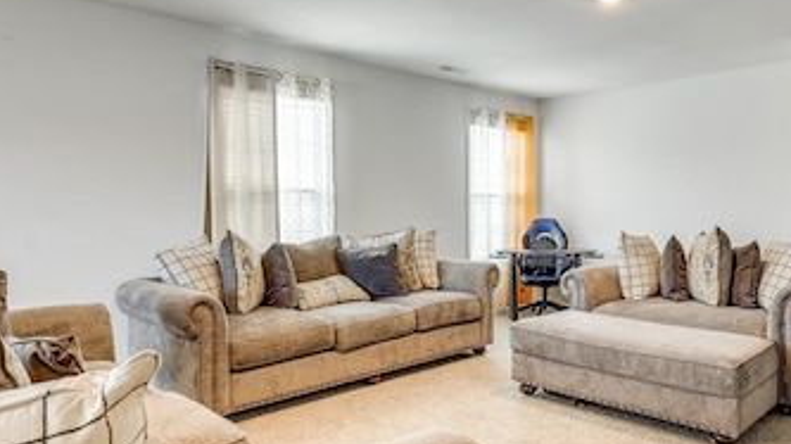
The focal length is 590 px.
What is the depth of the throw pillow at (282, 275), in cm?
367.8
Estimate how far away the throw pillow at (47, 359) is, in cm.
114.6
